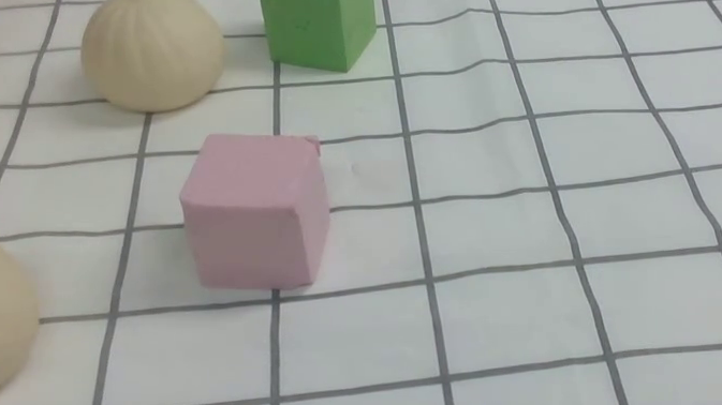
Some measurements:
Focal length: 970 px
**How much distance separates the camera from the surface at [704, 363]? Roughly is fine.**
268 mm

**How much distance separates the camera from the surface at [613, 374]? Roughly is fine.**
268 mm

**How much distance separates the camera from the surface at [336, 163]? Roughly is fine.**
355 mm

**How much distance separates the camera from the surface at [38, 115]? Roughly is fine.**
394 mm

